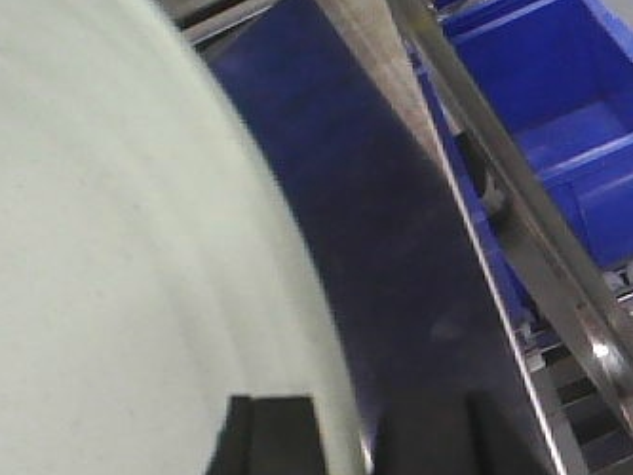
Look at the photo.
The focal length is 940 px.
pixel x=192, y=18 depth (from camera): 75.0 cm
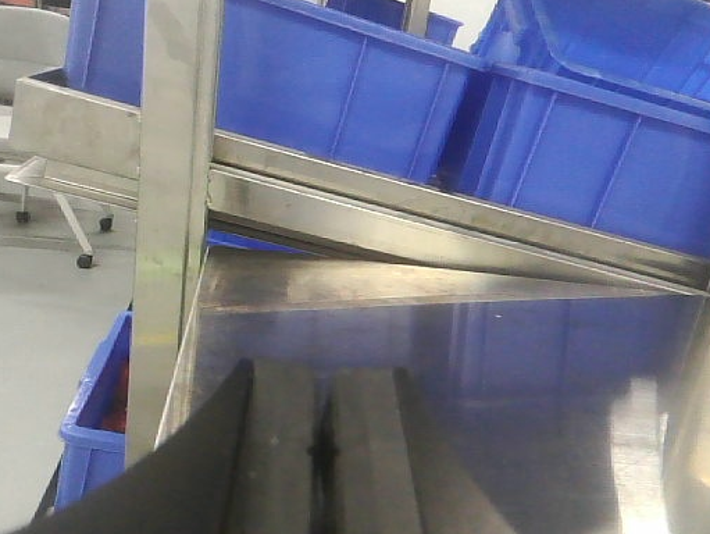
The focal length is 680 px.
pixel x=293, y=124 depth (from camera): 78.2 cm
